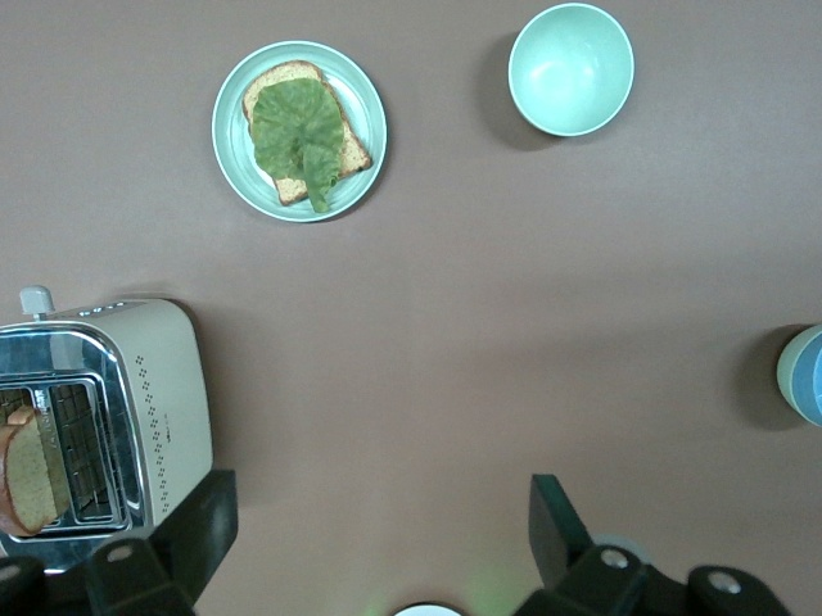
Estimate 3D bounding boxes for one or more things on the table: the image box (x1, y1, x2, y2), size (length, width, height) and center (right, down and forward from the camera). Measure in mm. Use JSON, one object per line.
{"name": "mint green plate", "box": [212, 41, 388, 222], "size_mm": [198, 197, 21], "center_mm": [-128, -203, 584]}

